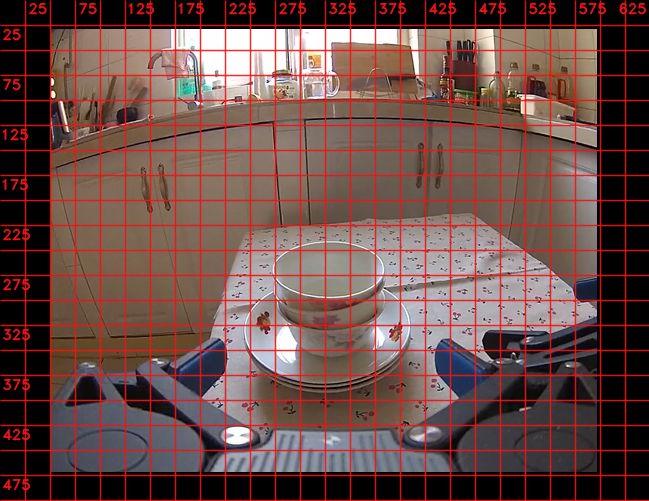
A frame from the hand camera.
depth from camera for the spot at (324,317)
Approx. 277 mm.
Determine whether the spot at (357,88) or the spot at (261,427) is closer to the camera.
The spot at (261,427).
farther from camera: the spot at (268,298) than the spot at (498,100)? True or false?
False.
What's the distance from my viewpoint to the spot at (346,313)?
Approx. 279 mm.
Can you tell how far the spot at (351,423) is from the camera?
Approx. 268 mm.
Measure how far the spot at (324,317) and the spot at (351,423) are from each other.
Approx. 106 mm.
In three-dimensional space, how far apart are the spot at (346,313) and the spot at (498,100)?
Approx. 1256 mm.
